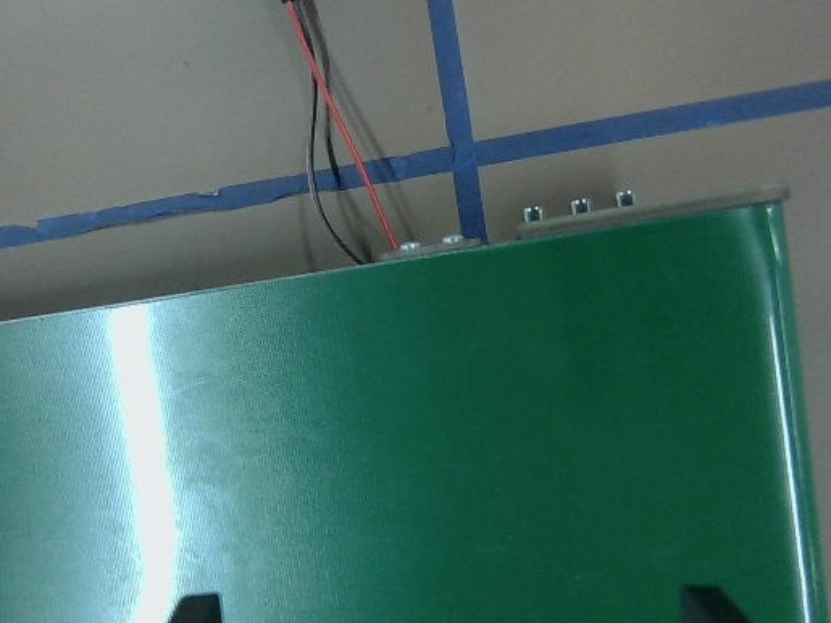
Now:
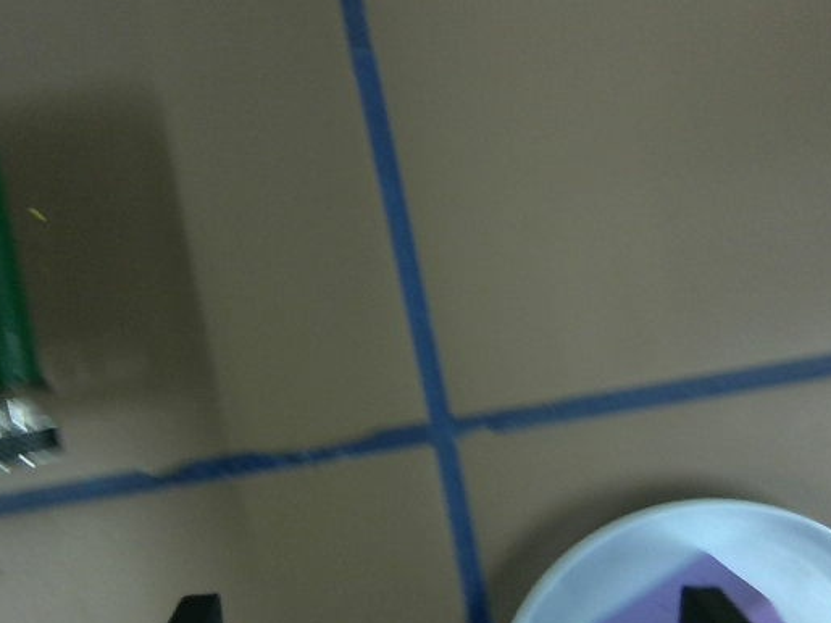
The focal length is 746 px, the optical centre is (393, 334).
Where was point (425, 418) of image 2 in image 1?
out of view
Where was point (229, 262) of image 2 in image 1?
out of view
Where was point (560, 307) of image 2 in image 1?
out of view
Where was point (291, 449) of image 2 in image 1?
out of view
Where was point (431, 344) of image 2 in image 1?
out of view
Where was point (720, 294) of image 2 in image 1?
out of view
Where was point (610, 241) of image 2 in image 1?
out of view
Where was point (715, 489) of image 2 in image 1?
out of view
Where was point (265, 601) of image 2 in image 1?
out of view
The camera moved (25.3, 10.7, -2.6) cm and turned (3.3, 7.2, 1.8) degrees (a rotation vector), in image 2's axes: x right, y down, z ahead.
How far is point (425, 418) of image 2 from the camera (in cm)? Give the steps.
Match in image 1: out of view, so can't triangulate
Depth by eye ≈ 33.1 cm
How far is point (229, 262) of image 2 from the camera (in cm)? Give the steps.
Match in image 1: out of view, so can't triangulate
Depth by eye ≈ 32.6 cm
